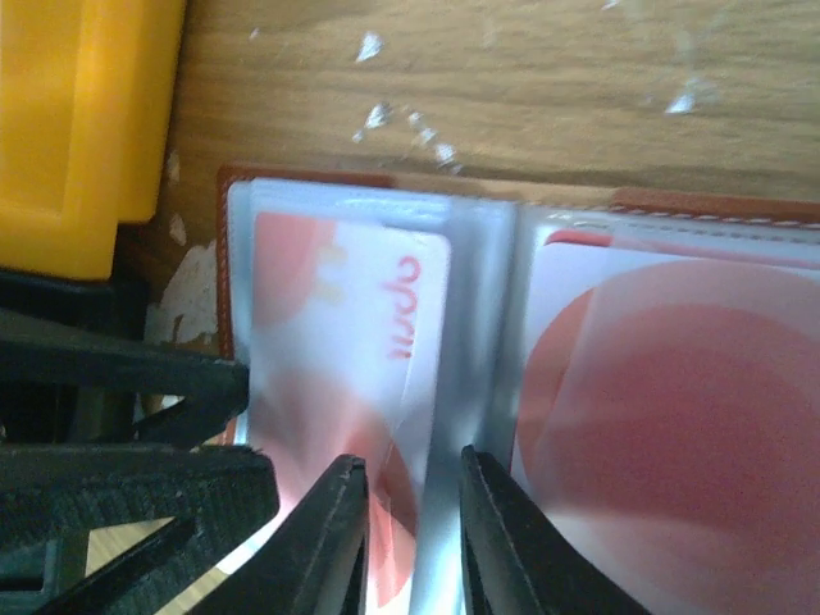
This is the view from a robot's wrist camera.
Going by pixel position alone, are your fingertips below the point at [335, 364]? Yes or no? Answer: Yes
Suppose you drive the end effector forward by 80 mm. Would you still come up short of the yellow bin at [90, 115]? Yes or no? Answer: No
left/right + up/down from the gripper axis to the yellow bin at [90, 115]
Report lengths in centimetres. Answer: 7.5 left, then 6.1 up
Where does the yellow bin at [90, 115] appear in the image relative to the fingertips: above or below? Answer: Above
